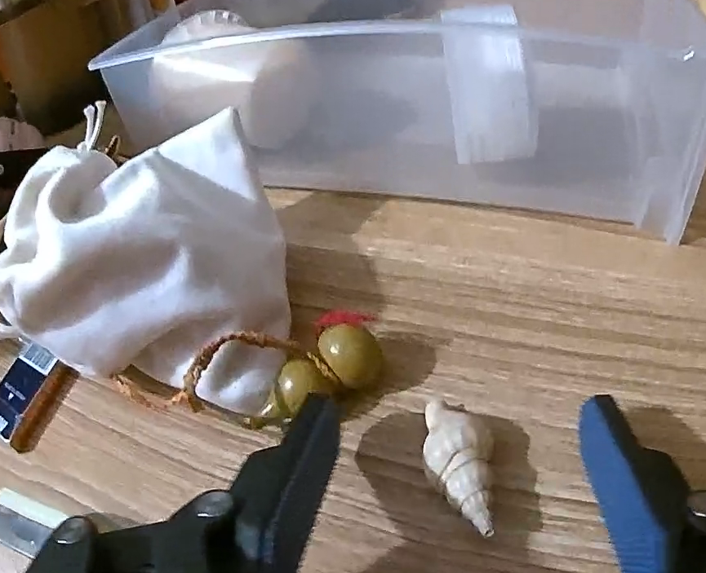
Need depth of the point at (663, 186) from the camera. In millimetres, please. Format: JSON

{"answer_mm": 146}

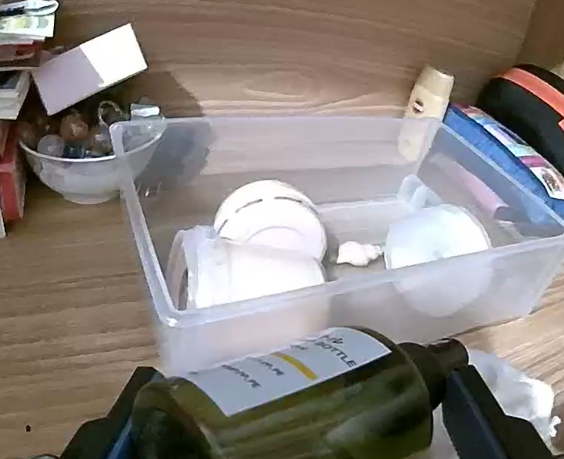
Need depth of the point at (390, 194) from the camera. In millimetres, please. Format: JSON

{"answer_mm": 396}

